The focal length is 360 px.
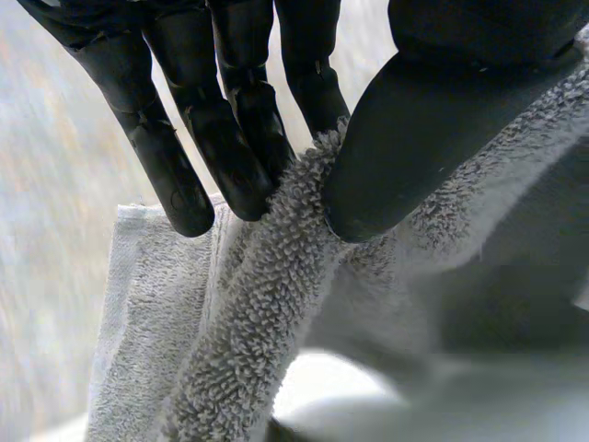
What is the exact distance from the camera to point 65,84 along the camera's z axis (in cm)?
54.2

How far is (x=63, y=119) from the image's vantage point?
543mm

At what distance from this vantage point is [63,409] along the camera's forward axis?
55.4 cm

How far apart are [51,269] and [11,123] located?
0.22 metres

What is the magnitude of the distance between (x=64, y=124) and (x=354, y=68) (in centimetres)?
48.5

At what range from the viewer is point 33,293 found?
0.54 metres

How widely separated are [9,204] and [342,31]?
0.61 metres

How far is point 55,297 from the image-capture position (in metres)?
0.55

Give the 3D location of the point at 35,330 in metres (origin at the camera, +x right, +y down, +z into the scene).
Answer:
(-0.394, 0.161, 0.543)

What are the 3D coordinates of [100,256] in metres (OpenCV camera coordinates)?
(-0.303, 0.050, 0.559)

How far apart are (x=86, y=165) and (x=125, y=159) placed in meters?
0.06

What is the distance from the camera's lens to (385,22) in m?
0.66

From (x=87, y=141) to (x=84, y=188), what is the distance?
0.238 ft

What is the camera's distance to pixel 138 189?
567 millimetres

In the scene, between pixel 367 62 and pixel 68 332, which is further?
pixel 367 62

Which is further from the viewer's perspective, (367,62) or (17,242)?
(367,62)

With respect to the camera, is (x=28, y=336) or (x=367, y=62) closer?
(x=28, y=336)

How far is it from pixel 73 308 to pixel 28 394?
143mm

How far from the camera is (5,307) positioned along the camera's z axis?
53.3cm

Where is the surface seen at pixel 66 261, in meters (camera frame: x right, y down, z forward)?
(-0.351, 0.058, 0.549)

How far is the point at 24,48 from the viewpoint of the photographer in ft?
1.74
